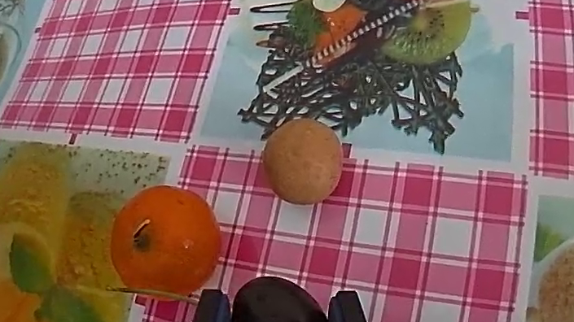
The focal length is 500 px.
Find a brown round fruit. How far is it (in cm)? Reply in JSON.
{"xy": [302, 154], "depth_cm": 15.2}
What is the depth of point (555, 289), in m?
0.13
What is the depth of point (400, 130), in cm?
16.5
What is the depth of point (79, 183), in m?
0.20
